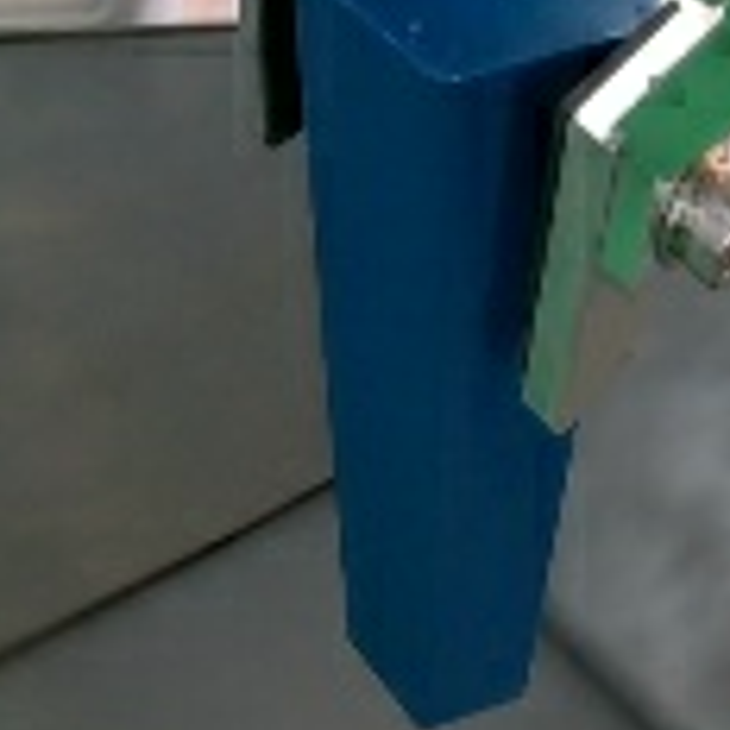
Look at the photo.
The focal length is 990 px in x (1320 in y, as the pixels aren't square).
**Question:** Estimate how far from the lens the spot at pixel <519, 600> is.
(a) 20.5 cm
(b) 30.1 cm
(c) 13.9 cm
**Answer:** (a)

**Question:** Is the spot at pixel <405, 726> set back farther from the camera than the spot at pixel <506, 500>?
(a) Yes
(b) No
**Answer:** (a)

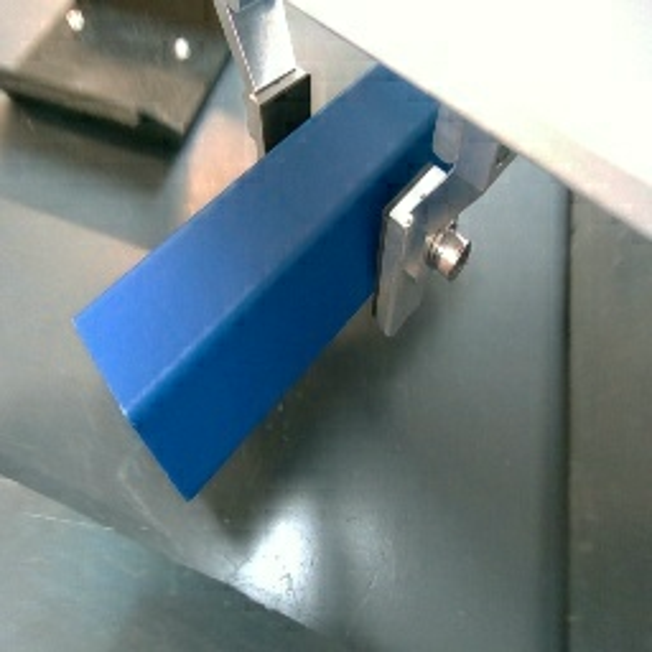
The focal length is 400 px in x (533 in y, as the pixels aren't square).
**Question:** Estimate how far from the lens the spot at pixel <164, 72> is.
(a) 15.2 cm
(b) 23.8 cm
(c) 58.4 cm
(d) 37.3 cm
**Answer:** (b)

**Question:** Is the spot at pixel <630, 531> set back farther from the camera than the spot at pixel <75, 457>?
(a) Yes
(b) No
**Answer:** (b)

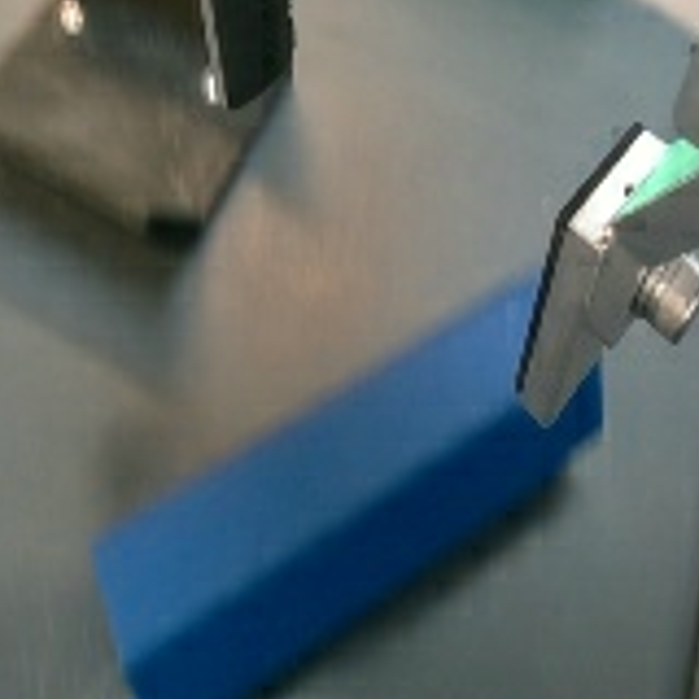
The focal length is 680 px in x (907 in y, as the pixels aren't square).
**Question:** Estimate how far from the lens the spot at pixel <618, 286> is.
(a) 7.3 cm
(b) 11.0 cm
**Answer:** (b)

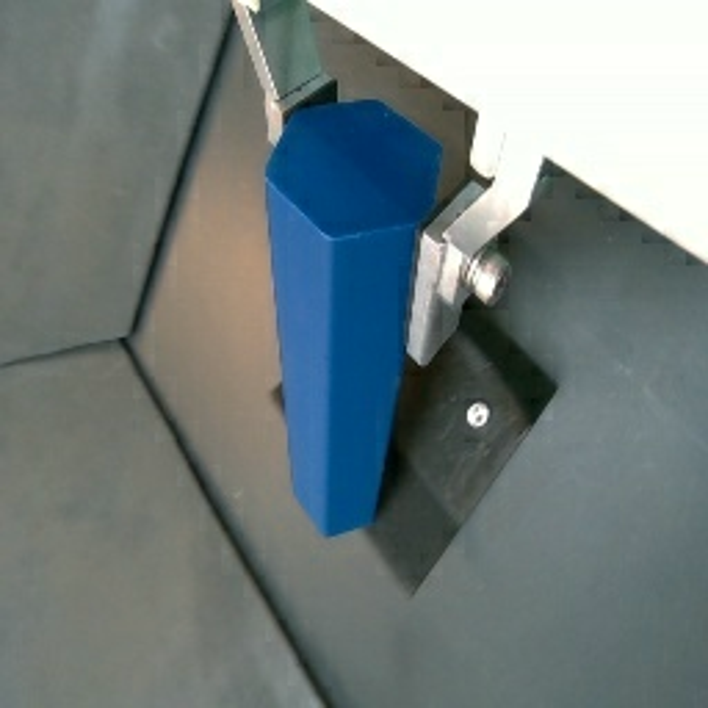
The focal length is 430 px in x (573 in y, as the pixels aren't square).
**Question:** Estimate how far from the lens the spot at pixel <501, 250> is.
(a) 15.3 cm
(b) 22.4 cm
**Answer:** (b)

